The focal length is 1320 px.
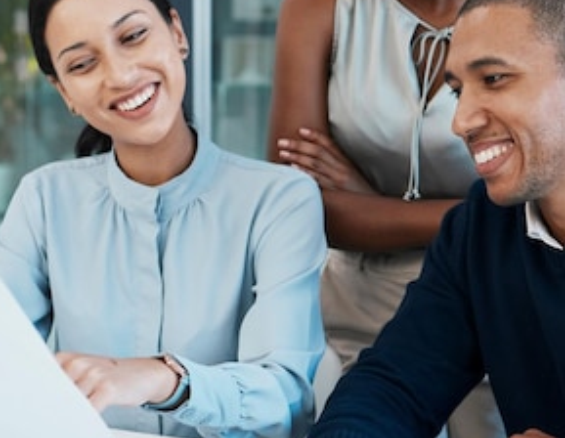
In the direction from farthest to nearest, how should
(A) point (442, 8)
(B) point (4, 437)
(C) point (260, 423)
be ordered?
(A) point (442, 8) → (C) point (260, 423) → (B) point (4, 437)

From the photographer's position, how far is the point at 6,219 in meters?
2.12

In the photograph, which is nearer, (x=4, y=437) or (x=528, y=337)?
(x=4, y=437)

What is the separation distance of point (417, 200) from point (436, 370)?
0.57 meters

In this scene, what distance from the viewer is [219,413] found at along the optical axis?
1.70 m

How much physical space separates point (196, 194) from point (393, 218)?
1.36 ft

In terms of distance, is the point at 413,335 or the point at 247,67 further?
the point at 247,67

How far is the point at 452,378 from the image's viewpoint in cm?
188

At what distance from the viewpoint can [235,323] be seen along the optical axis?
2032 mm

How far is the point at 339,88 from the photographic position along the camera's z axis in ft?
8.02

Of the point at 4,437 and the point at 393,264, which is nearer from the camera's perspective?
the point at 4,437

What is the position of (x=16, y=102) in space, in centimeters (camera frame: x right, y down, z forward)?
(-94, -41, 471)

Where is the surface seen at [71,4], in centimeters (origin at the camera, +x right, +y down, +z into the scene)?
(-32, -33, 202)

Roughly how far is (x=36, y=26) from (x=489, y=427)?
3.49ft

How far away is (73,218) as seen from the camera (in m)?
2.10

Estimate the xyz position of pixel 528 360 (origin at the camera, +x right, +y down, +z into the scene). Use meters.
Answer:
(0.35, 0.20, 1.85)

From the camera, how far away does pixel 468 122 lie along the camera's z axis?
5.80ft

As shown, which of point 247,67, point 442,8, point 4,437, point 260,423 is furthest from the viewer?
point 247,67

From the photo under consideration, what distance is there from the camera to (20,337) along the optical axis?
1.30 m

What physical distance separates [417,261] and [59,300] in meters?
0.69

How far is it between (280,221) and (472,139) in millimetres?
379

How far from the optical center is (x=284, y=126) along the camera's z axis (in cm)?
246
